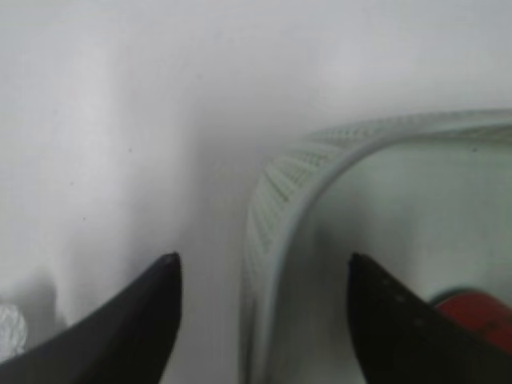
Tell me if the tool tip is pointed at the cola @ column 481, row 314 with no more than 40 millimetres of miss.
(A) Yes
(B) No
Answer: B
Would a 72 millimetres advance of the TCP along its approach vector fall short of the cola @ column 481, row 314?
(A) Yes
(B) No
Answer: B
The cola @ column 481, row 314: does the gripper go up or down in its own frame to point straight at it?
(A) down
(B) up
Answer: A
